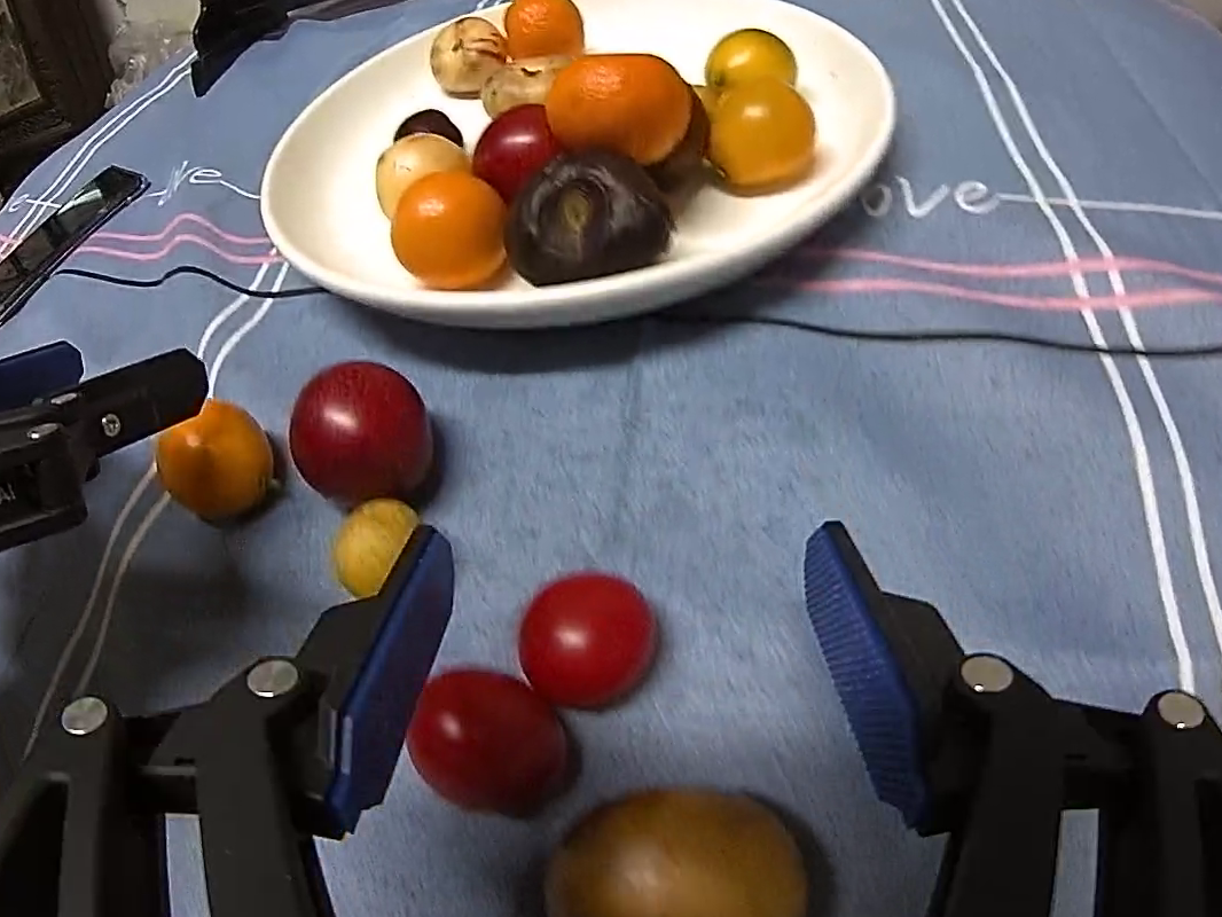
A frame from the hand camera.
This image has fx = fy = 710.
To get the big orange near [627, 104] sharp after focusing on the glossy red tomato near [588, 626], would the focus have to move closer in?
no
In a depth map where nearer surfaces are rendered brighter, which of the big orange near [627, 104] or the glossy red tomato near [588, 626] would appear brighter?
the glossy red tomato
For the white plate near [321, 212] to come late in a sideways sweep across the picture, which side should the sweep start on, right or left?
right
Would a line sliding down from the top of the photo reach the small red fruit near [518, 140] before the glossy red tomato near [588, 626]?
yes
Using top-left origin pixel coordinates, which of the big orange near [627, 104] or the glossy red tomato near [588, 626] has the maximum vertical coordinate?
the glossy red tomato
